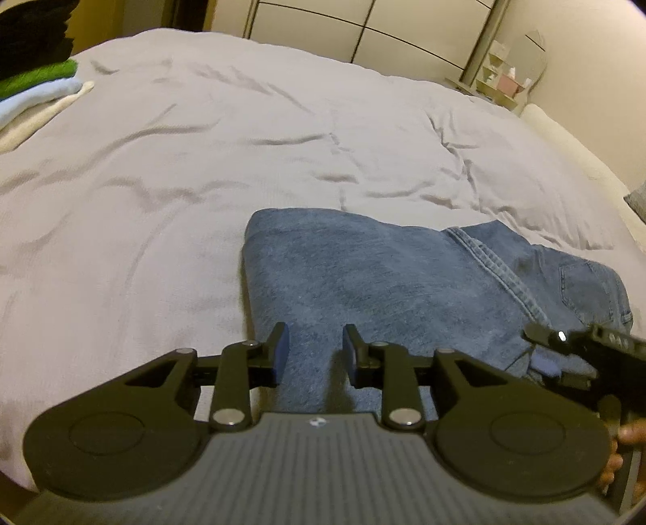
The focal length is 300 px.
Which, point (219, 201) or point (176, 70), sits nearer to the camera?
point (219, 201)

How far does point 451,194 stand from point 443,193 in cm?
2.2

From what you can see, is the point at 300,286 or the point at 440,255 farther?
the point at 440,255

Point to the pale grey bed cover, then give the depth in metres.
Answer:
[162, 182], 0.267 metres

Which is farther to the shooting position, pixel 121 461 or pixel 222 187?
pixel 222 187

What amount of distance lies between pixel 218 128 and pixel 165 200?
0.725 ft

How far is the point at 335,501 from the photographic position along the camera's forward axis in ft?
0.132

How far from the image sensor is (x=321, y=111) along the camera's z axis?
58.5 centimetres

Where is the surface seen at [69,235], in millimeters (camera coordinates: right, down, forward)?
(-209, -25, 194)

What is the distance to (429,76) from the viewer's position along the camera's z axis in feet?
6.345

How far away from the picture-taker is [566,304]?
33.1 cm

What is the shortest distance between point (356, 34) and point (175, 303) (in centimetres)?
230.2

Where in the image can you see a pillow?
[565,137]

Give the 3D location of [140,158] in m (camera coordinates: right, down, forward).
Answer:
(-0.201, -0.122, 0.291)

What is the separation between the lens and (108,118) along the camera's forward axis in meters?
0.351

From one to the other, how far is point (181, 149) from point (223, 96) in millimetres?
245

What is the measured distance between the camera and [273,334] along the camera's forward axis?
0.420 feet

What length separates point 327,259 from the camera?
0.709 feet

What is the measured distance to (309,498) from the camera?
41 millimetres
